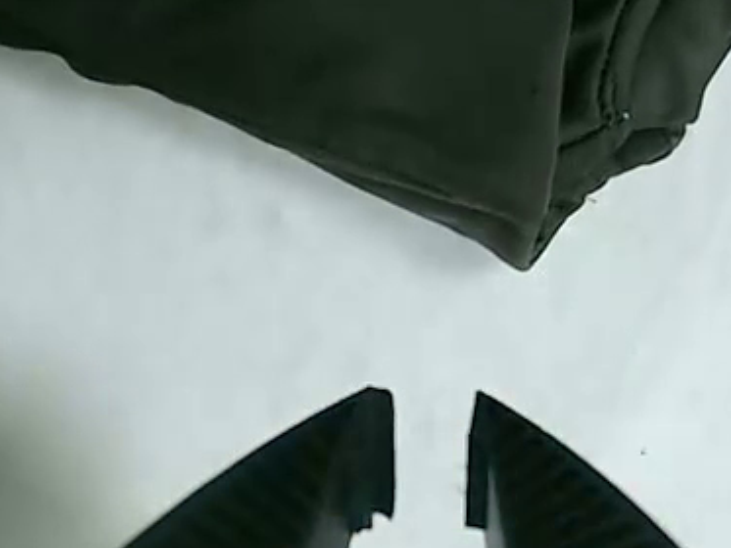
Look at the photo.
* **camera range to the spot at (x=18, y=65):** 20.5 centimetres
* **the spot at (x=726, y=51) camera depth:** 19.7 centimetres
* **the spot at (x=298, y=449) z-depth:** 11.8 centimetres
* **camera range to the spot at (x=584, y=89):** 18.9 centimetres
